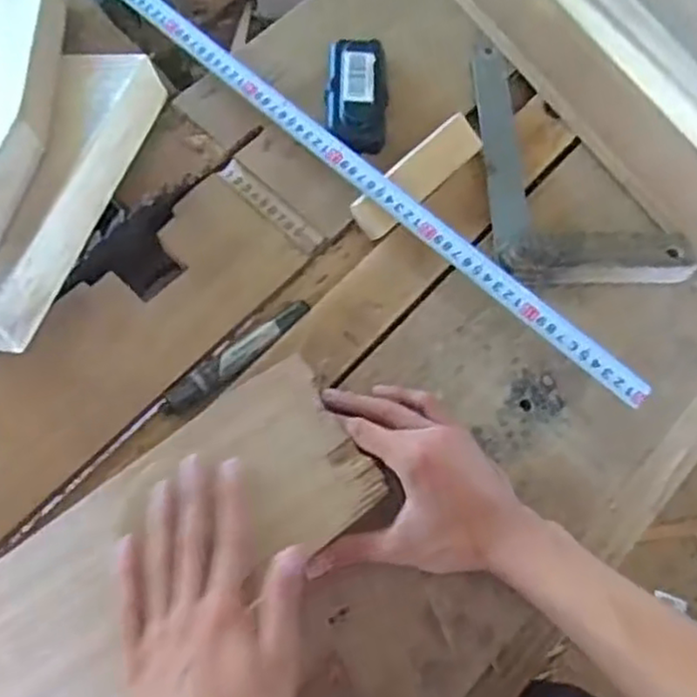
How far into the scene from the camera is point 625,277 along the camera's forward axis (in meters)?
0.54

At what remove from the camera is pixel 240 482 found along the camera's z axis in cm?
44.7

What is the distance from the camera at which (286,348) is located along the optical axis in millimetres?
528

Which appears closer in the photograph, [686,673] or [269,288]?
[686,673]

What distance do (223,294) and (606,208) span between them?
32.3 centimetres

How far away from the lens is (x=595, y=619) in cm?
41.2

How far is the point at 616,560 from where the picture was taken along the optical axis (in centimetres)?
50.8

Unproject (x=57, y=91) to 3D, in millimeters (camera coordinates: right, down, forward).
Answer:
(-232, -205, 547)

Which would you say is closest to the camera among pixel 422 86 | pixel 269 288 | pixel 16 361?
pixel 16 361

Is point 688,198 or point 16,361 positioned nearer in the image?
point 16,361

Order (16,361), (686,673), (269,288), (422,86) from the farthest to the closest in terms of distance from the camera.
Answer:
1. (422,86)
2. (269,288)
3. (16,361)
4. (686,673)

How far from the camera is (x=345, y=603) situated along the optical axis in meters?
0.47

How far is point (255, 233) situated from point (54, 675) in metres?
0.34

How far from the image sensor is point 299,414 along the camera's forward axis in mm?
474

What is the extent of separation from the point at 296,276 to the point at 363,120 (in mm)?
143

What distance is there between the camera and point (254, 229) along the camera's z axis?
568mm

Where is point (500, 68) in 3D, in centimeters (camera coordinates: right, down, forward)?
(13.6, -25.0, 62.2)

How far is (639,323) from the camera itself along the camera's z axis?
550 mm

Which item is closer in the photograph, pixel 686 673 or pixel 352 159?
pixel 686 673

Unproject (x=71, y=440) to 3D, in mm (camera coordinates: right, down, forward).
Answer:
(-200, 66, 499)

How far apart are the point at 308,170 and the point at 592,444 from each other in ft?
1.03

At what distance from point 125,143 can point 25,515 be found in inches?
11.47

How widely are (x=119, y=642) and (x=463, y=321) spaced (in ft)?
1.06
